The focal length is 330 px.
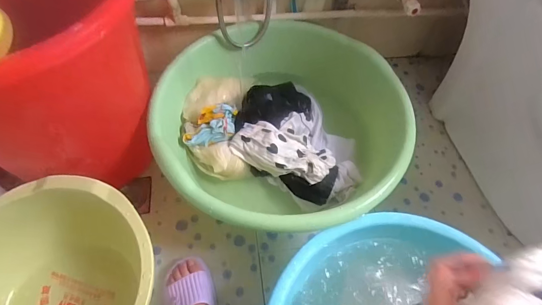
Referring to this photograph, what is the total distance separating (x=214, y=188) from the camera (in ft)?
2.662

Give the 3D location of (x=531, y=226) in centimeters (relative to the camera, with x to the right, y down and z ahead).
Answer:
(64.2, 18.2, 82.1)

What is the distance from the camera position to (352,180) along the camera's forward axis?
31.02 inches

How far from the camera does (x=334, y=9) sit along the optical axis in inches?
36.97

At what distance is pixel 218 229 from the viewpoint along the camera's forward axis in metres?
0.782

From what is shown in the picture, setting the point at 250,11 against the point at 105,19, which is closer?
the point at 105,19

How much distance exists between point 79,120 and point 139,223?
21.1 centimetres

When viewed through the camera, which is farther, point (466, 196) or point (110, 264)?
point (466, 196)

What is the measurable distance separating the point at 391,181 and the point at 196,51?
55.9cm

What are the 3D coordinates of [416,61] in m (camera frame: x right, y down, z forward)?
(0.474, -0.298, 1.086)

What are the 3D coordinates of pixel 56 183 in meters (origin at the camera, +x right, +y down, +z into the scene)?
(-0.402, 0.058, 0.623)

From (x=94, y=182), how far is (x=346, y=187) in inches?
21.18

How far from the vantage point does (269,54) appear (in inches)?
36.09

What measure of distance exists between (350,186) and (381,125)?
16.3cm

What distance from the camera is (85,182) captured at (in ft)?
2.071

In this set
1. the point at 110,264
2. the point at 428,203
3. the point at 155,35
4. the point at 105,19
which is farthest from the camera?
the point at 155,35

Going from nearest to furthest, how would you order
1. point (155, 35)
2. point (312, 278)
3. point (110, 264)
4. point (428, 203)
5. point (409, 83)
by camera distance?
1. point (312, 278)
2. point (110, 264)
3. point (428, 203)
4. point (155, 35)
5. point (409, 83)

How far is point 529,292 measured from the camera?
0.224 m

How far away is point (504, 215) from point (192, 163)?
32.83 inches

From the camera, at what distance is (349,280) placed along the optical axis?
612mm

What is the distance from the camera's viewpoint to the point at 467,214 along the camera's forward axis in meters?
0.843

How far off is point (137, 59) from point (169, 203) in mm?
351
